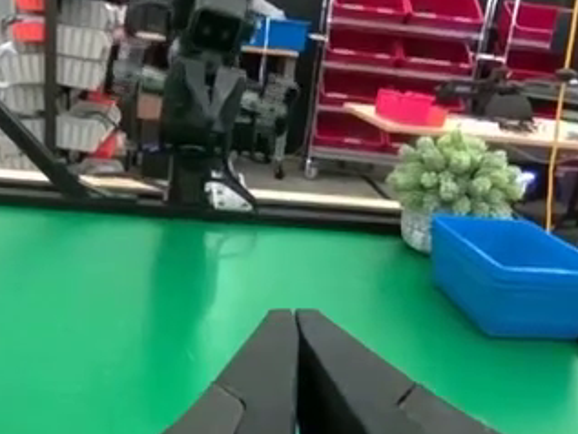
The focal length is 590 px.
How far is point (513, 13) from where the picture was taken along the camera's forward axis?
186.74 inches

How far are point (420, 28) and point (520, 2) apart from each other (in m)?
0.882

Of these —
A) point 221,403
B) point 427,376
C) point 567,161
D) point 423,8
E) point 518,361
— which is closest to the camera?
point 221,403

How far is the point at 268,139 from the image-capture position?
23.59 inches

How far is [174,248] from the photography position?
0.651 metres

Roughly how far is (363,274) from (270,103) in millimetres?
213

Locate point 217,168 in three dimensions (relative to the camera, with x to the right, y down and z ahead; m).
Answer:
(-0.096, -0.063, 0.778)

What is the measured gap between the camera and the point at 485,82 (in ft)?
11.135

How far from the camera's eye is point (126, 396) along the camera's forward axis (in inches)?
14.96

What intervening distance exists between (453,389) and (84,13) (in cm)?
265.0

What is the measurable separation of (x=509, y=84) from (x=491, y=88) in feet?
0.433

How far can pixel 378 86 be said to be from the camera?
4.690 meters

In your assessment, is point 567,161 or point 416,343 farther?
point 567,161

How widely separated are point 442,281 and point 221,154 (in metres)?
0.308

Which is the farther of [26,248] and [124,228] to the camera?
[124,228]

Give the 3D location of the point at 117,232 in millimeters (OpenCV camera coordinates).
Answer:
(-201, 18, 677)

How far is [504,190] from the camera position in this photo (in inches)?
27.54

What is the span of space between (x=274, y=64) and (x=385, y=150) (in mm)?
1104

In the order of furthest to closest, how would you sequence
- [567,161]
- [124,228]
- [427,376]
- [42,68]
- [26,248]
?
[567,161] → [42,68] → [124,228] → [26,248] → [427,376]

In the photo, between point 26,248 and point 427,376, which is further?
point 26,248

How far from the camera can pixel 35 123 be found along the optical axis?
267.6cm

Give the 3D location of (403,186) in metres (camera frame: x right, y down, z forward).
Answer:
(0.133, -0.035, 0.714)

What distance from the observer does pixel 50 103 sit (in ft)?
8.697
